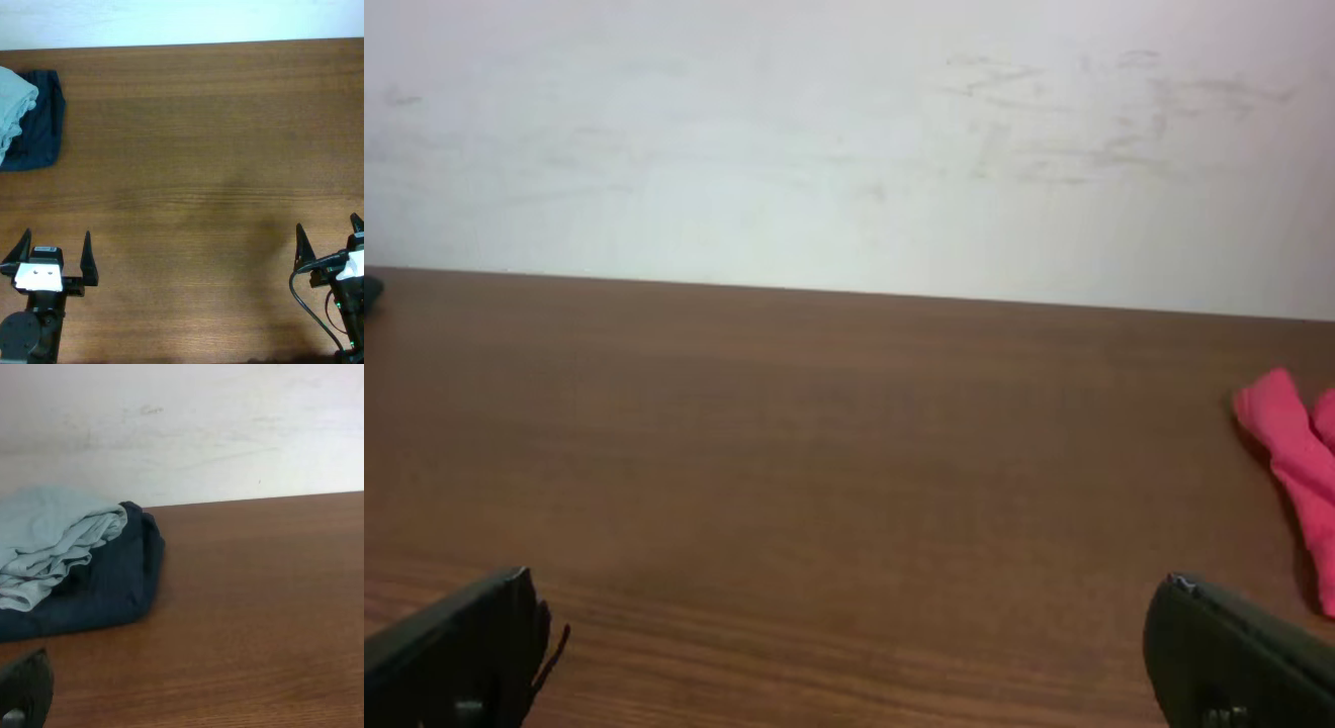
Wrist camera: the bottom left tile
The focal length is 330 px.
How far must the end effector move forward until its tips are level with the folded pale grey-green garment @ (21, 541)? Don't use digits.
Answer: twenty-three centimetres
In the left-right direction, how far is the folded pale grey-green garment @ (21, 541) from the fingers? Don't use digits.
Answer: left: twenty centimetres
